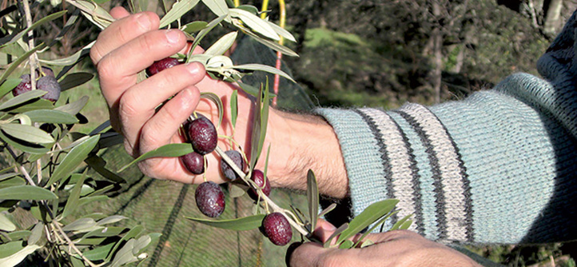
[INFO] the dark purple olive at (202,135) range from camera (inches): 20
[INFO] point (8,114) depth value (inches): 19
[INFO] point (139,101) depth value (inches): 21
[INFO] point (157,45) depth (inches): 19
